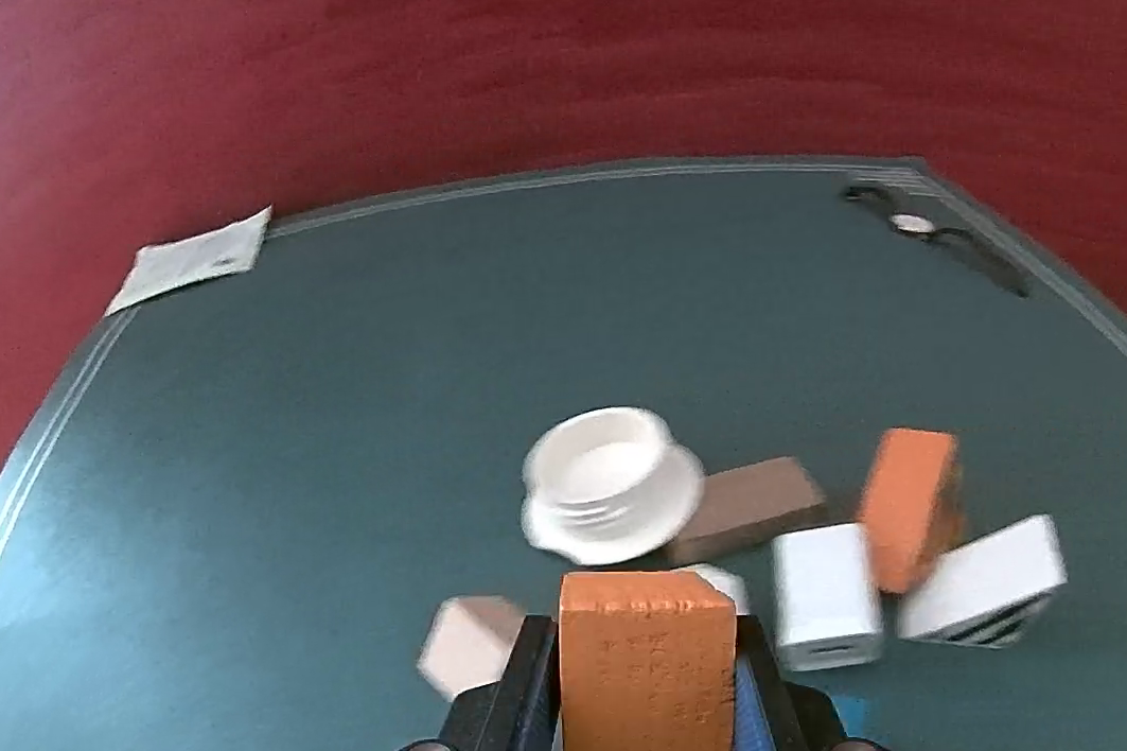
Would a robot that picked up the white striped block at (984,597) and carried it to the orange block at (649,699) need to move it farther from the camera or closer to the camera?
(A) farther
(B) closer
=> B
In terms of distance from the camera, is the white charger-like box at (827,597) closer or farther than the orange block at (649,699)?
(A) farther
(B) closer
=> A
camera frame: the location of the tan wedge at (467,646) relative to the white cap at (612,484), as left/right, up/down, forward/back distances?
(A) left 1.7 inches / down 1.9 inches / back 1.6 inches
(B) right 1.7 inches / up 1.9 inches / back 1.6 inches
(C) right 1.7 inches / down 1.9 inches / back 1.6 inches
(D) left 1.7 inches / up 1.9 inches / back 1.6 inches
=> A
